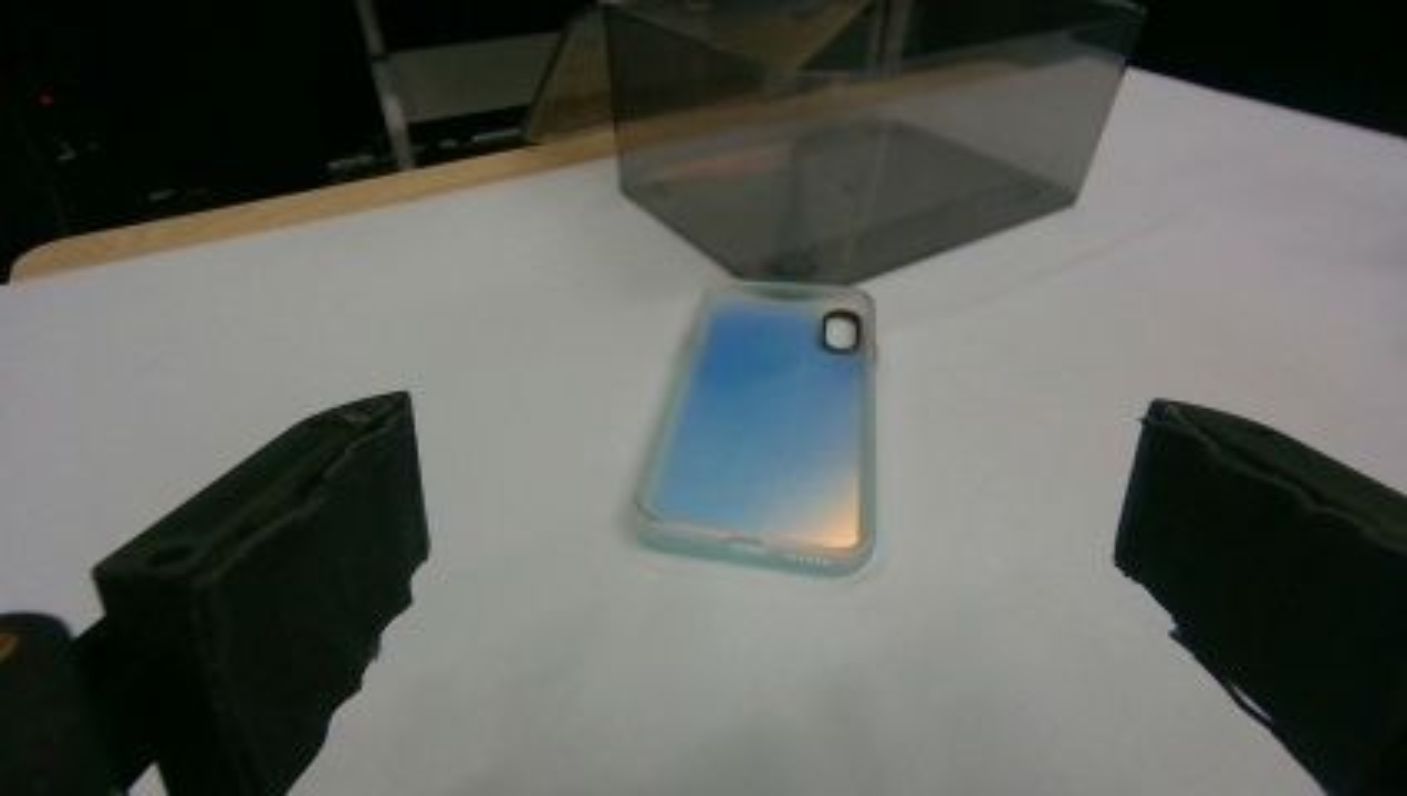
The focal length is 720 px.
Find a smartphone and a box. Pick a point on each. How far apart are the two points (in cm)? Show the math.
Smartphone: at (754, 495), depth ≈ 23.1 cm
Box: at (847, 131), depth ≈ 28.3 cm
Gap across the image ≈ 14.2 cm
Depth gap = 28.3 − 23.1 = 5.2 cm
Total distance = √(gap across the image² + depth gap²) = √(14.2² + 5.2²) = 15.1 cm
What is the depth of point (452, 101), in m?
1.65
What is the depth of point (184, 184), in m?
1.56
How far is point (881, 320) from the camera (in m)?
0.32
